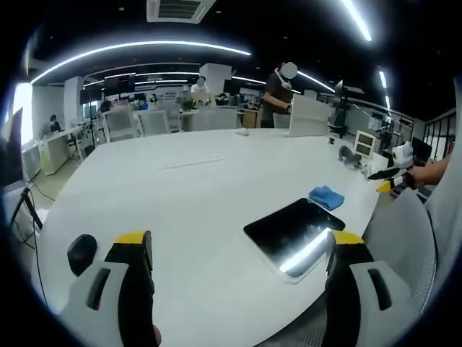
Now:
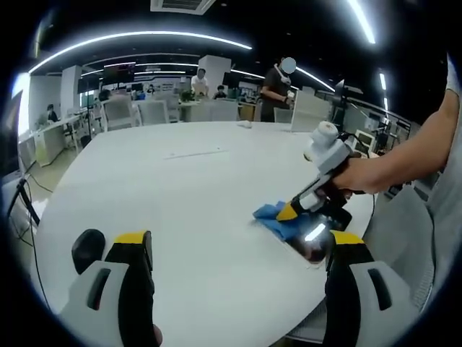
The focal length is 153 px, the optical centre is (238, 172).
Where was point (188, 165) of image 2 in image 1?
[181, 175]
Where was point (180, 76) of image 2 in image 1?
[182, 84]
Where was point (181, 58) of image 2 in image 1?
[182, 67]
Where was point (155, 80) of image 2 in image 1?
[158, 89]
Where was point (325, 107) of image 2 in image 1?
[324, 109]
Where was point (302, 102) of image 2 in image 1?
[299, 106]
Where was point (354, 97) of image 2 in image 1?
[354, 98]
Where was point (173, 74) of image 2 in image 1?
[175, 82]
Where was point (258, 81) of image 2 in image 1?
[259, 87]
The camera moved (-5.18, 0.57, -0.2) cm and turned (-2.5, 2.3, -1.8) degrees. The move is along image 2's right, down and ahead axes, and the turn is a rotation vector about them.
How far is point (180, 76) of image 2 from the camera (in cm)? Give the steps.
In image 1: (182, 84)
Lens distortion: too large to triangulate
Depth: about 423.3 cm
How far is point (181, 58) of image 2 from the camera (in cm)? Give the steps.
In image 1: (182, 67)
Lens distortion: too large to triangulate
Depth: about 390.3 cm
